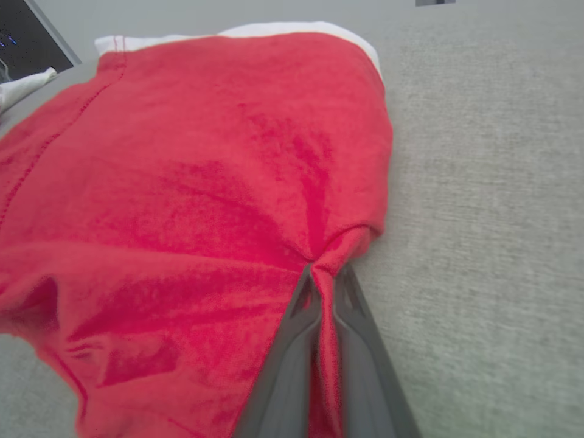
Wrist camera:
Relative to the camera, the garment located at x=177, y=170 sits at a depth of 5.6 in.
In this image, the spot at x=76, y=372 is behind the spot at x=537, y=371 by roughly 1.5 in.
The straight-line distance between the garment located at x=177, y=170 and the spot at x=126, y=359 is 3.1 in.
